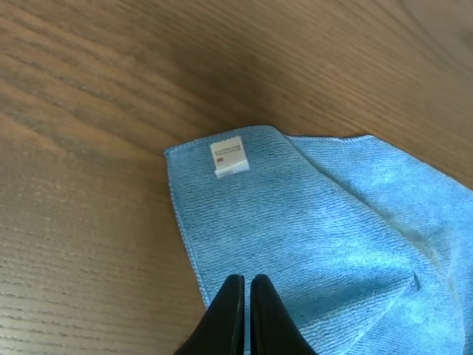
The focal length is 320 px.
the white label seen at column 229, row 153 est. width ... 2.1 centimeters
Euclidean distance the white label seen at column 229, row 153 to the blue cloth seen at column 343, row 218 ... 8.8 centimeters
